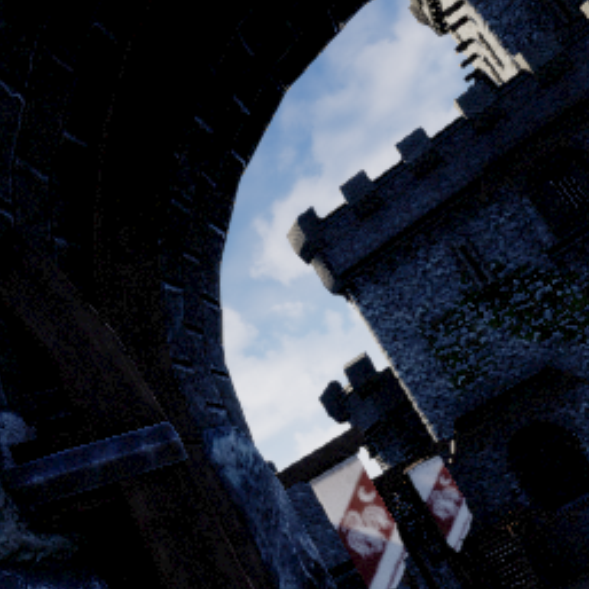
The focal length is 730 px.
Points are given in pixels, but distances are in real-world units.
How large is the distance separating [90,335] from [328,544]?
17656mm

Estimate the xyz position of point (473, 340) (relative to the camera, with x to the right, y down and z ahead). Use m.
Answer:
(7.70, 2.34, 33.01)

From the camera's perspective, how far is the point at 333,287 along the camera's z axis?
35571 millimetres

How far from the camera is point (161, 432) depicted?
1.97 metres

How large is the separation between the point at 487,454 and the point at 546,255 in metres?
8.74

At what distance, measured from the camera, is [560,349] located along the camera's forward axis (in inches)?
1249

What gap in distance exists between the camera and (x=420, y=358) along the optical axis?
3361 cm

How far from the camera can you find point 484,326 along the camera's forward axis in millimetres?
32996

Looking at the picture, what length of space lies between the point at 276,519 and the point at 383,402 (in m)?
36.0

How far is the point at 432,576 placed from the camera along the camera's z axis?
25991 millimetres

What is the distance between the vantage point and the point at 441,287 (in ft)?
112

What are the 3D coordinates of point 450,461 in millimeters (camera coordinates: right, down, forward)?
(6613, 7372, 31211)

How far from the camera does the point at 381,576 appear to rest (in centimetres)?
1314

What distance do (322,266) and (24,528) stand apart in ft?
112

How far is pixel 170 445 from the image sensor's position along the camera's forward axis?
1950 millimetres

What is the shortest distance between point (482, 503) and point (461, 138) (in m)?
15.9

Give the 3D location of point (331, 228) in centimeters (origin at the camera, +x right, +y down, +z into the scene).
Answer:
(159, -271, 3603)
